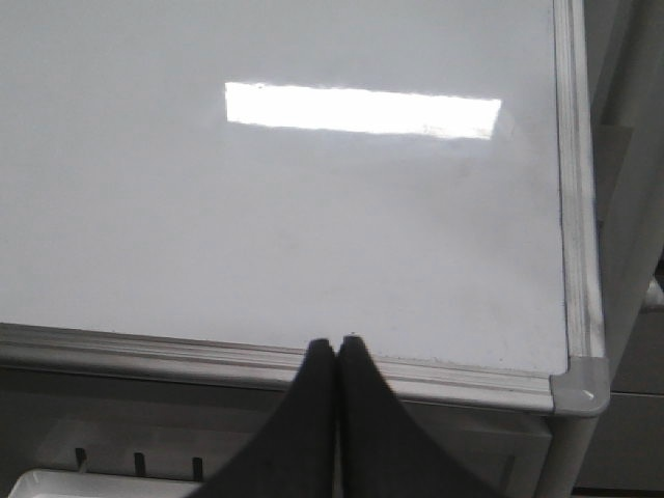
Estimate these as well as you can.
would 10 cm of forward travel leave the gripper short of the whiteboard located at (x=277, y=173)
Yes
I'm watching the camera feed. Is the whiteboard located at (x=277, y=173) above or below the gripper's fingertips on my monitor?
Above
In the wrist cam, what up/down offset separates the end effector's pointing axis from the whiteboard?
0.2 cm up
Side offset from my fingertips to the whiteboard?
3.2 cm to the left
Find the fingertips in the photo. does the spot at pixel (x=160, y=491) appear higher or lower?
Lower
